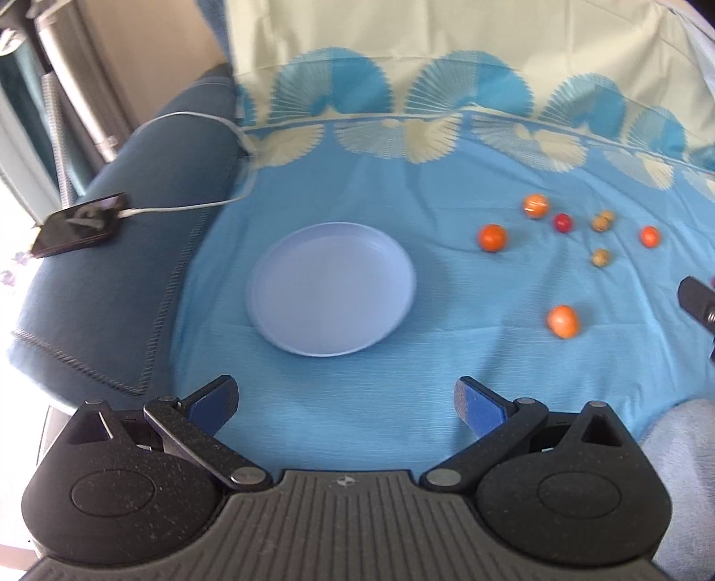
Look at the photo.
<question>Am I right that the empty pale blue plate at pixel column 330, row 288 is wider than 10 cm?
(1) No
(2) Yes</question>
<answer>(2)</answer>
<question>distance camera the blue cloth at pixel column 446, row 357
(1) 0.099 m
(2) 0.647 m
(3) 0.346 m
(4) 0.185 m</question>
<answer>(3)</answer>
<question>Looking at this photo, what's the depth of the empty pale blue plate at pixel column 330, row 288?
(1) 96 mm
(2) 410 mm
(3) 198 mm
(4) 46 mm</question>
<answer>(2)</answer>
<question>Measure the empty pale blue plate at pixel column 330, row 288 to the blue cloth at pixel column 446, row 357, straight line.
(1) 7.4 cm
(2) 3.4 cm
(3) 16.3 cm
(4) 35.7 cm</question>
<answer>(3)</answer>
